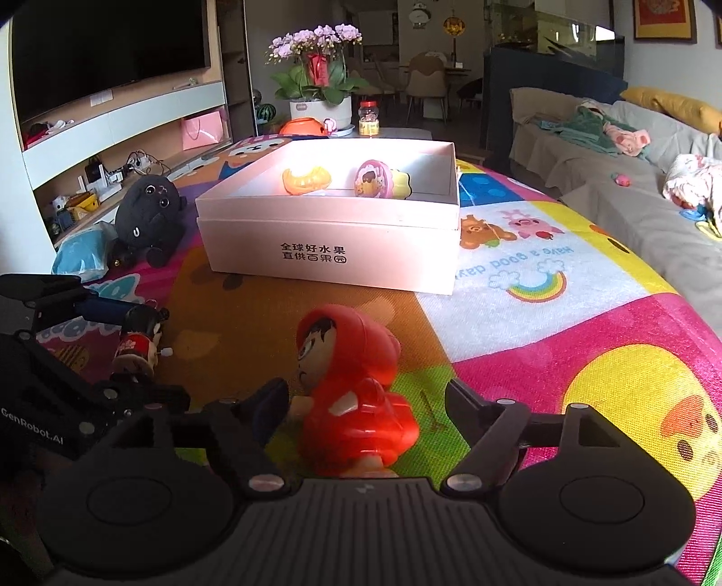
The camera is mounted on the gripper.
Please tell me whether point x=313, y=243 or point x=557, y=128 is farther from the camera.
=> Point x=557, y=128.
Can you tell how far point x=447, y=448 is from the camera?
=> 14.1 cm.
How far is point x=391, y=105 from me, looking through this camera?
=> 385.6 cm.
